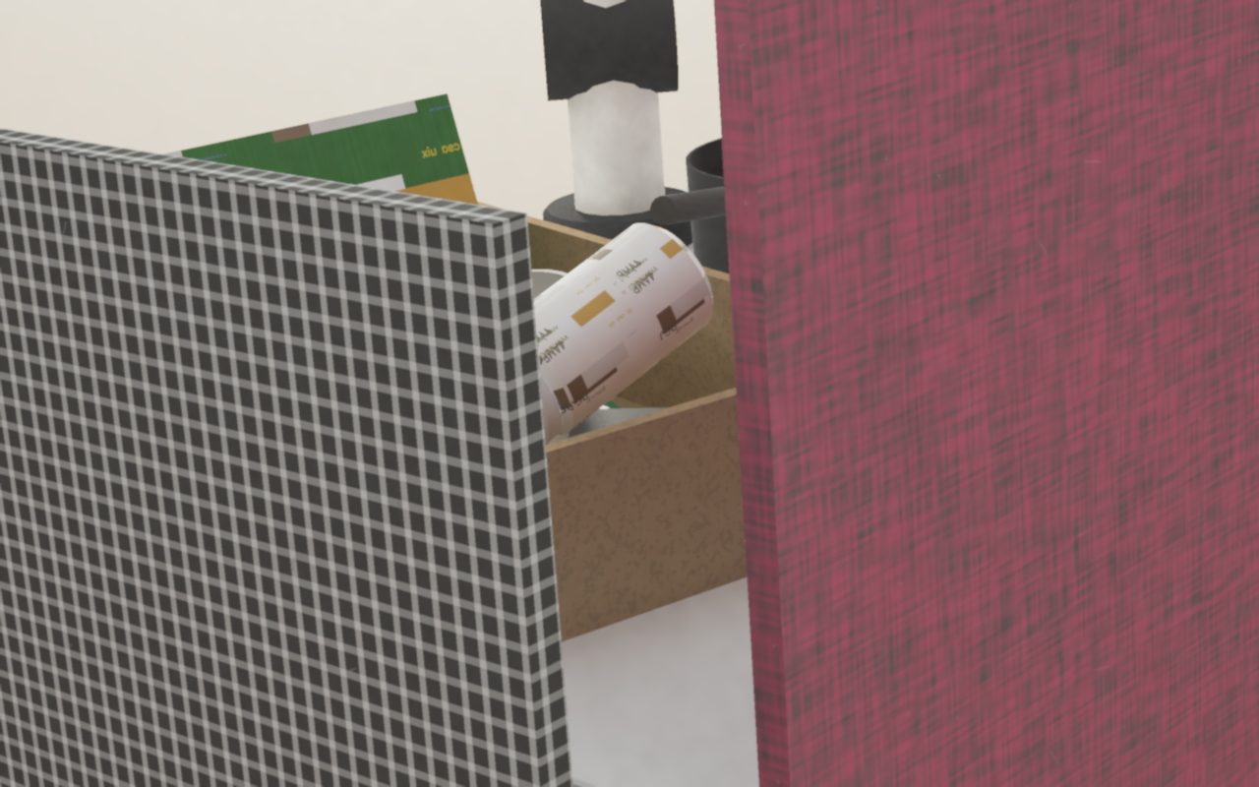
### Which lies at a shorter distance from the camera: the point at (390, 269) or the point at (626, 502)?
The point at (390, 269).

### Which lies at a shorter distance from the camera: the point at (310, 381) or the point at (612, 384)?
The point at (310, 381).

### Which lies at a shorter distance from the camera: the point at (355, 166) or the jar located at (616, 322)?
The jar located at (616, 322).

### I'd like the distance from the camera to the point at (1076, 489).
5.1 feet.

### Camera-to-point at (1245, 377) range?
5.5 feet.

